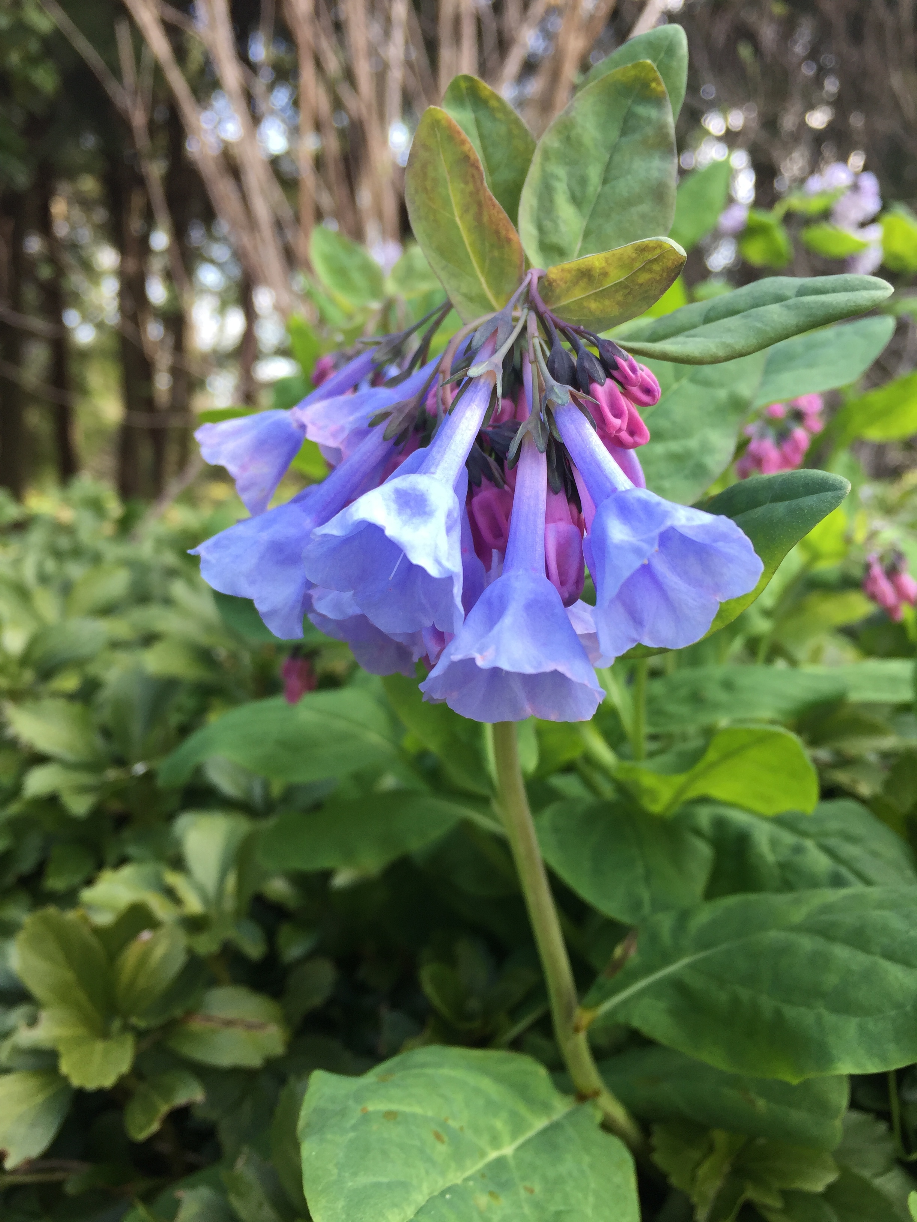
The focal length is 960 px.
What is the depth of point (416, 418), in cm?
9.5
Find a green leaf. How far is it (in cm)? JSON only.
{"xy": [756, 317], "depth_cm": 8.8}
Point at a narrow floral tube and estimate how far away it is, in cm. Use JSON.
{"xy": [518, 632], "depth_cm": 7.8}
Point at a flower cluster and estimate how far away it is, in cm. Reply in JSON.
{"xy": [476, 514], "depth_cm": 9.3}
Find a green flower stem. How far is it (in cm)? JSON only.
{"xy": [553, 941], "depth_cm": 11.4}
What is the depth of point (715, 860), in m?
0.14
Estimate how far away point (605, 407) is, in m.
0.09
